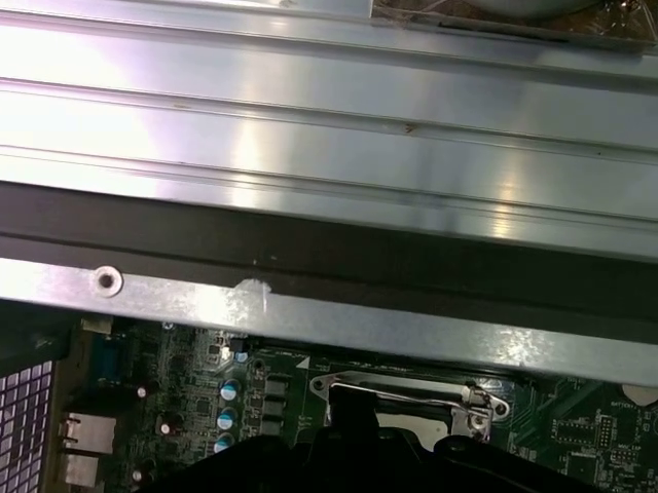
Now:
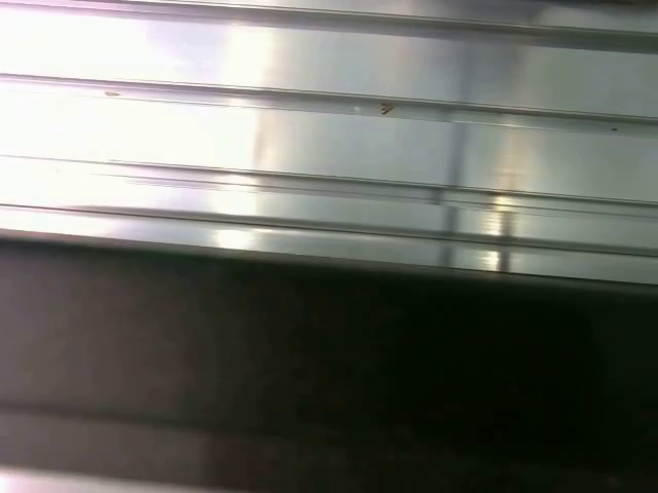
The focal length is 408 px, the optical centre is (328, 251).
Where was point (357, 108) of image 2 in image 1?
[385, 127]
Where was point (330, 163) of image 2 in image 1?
[357, 174]
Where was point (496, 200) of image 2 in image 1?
[496, 211]
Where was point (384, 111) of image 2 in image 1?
[407, 130]
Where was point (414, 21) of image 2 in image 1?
[433, 56]
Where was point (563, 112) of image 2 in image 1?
[557, 138]
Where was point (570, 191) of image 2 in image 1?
[559, 205]
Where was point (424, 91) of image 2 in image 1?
[439, 116]
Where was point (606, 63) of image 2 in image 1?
[594, 98]
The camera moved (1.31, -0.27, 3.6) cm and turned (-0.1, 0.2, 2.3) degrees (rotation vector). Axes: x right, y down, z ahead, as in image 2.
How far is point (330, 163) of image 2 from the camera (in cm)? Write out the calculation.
Same point in image 1: (357, 174)
Lens distortion: small
Corrected for the turn = (357, 174) rotated by (0.1, -0.2, -2.3) degrees = (352, 172)
Parallax in x = 352 − 330 = 22 px
Pixels from centre = 352 − 328 = 24 px
Depth = (focal length × move right − pixels from centre × move ahead) / parallax = (408 × 1.31 − 24 × 3.6) / 22 = (534.48 − 86.4) / 22 = 448.08 / 22 = 20.4 cm
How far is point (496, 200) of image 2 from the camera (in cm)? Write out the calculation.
Same point in image 1: (496, 211)
Lens distortion: small
Corrected for the turn = (496, 211) rotated by (0.1, -0.2, -2.3) degrees = (493, 204)
Parallax in y = 204 − 200 = 4 px, too small to triangulate
Estimated depth ≈ 20.2 cm
